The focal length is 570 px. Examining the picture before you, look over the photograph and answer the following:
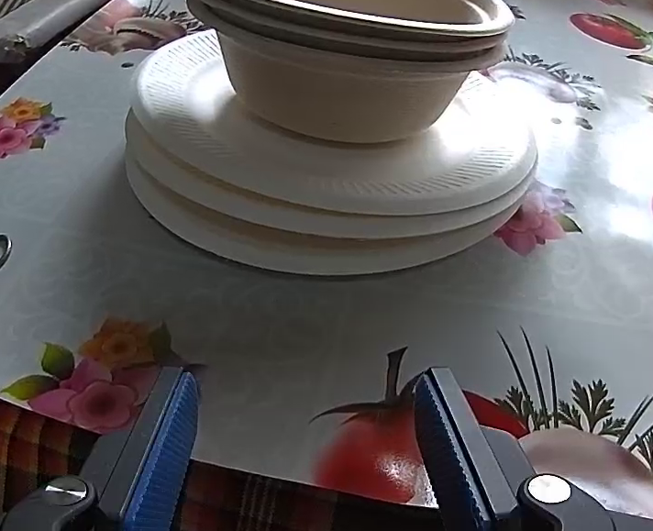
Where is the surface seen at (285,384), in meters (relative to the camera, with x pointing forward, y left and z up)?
(0.162, 0.012, -0.035)

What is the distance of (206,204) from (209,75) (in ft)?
0.313

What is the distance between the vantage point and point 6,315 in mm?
173

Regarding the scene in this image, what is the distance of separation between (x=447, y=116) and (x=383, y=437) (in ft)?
0.525

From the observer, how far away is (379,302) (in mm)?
186

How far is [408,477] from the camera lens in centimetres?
13.8

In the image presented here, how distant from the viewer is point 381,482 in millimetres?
137

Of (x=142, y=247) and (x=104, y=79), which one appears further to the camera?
(x=104, y=79)

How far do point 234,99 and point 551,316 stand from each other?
0.516 feet

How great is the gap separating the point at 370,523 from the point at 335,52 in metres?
0.137

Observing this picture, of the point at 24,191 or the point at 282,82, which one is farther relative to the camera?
the point at 24,191

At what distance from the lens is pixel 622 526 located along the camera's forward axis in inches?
2.89

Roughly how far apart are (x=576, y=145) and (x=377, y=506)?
21.1 cm

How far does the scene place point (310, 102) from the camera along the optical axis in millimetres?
194

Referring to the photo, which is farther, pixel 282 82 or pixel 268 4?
pixel 282 82

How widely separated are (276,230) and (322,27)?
0.067 m

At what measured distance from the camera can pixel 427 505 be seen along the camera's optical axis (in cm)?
12.9

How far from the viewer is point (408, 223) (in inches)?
7.10

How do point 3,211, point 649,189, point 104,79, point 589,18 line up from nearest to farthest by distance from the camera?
point 3,211
point 649,189
point 104,79
point 589,18

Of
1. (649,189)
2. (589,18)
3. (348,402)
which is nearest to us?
(348,402)

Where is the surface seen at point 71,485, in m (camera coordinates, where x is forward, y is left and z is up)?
(0.079, 0.040, -0.036)

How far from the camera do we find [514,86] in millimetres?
303

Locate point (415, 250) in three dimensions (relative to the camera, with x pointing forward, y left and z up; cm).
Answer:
(18.5, -2.9, 0.5)
